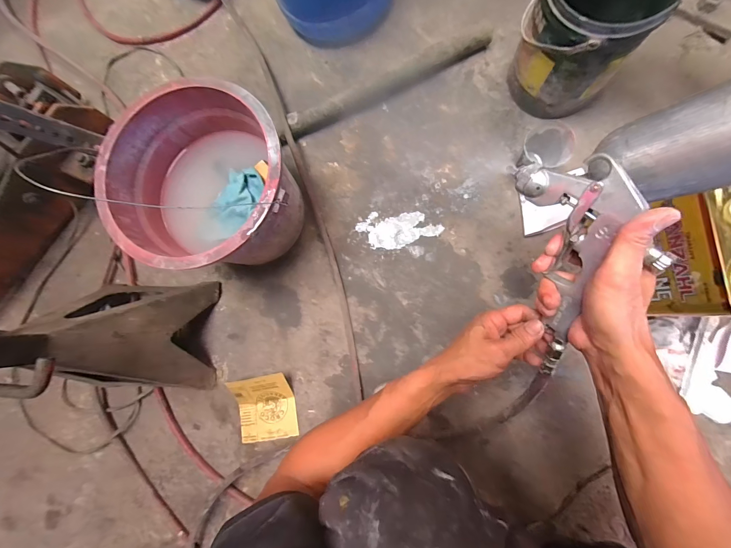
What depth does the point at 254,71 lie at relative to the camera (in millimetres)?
672

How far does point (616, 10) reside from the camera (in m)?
0.499

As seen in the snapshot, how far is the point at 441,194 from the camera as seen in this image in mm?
609

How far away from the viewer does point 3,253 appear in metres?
0.642

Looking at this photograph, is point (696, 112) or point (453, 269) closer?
point (696, 112)

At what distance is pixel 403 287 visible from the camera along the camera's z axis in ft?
1.962

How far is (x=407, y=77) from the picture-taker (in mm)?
610

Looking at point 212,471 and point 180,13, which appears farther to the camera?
point 180,13

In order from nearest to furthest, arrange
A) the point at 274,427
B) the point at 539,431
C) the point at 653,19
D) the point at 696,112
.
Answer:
the point at 696,112 → the point at 653,19 → the point at 539,431 → the point at 274,427

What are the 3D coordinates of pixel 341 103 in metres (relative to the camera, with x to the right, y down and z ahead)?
(-0.048, -0.338, 0.610)

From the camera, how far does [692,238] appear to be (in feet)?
1.109

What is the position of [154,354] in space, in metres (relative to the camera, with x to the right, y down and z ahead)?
(-0.355, 0.136, 0.520)

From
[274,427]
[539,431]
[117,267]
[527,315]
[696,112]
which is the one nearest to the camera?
[696,112]

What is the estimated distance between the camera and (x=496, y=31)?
616 mm

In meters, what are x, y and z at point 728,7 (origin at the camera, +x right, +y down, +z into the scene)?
(0.629, -0.462, 0.533)

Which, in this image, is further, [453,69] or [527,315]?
[453,69]

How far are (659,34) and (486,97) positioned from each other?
0.315 meters

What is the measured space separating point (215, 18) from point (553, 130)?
0.764m

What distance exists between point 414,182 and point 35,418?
95.1 cm

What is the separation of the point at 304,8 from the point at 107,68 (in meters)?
0.479

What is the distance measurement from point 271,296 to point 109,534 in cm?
61.7

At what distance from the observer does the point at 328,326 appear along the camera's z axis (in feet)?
1.994

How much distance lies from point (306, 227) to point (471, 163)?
0.352 m
